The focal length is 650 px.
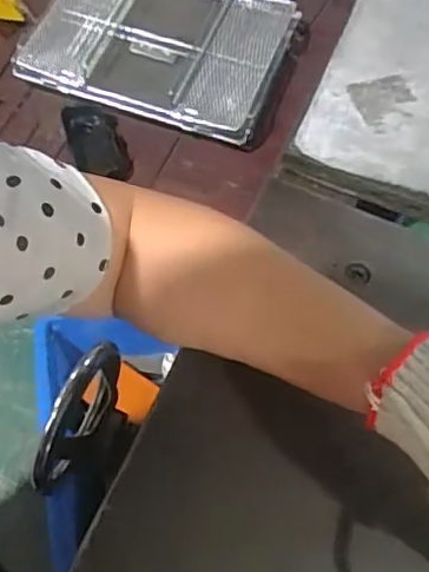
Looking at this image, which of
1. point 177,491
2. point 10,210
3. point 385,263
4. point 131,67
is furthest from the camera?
point 131,67

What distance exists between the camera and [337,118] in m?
0.525

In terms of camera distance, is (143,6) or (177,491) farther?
(143,6)

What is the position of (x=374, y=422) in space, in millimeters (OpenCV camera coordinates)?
(76, 67, 320)

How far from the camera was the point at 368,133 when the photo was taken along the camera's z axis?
520mm

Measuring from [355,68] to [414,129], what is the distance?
0.068m

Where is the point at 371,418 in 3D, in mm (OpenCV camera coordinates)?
(76, 65, 322)

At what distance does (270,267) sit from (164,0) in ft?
2.415

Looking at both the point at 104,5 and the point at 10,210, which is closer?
the point at 10,210

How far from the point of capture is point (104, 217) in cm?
38.1

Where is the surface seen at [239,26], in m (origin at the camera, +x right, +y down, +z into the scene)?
(0.028, -0.332, 0.920)

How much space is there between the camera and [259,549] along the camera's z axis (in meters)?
0.345

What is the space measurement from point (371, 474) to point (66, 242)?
21.7cm

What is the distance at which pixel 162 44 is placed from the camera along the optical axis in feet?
2.926

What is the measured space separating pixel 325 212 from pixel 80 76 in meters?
0.472

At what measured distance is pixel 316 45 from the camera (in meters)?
1.023

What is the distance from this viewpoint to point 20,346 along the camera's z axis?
50.77 inches

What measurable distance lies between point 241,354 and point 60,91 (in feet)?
1.972

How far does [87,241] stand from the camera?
0.365m

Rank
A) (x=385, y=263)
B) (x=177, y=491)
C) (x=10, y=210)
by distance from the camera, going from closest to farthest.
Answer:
(x=10, y=210) → (x=177, y=491) → (x=385, y=263)

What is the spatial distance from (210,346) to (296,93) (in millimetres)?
601

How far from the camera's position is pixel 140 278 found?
38.0cm

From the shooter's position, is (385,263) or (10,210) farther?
(385,263)
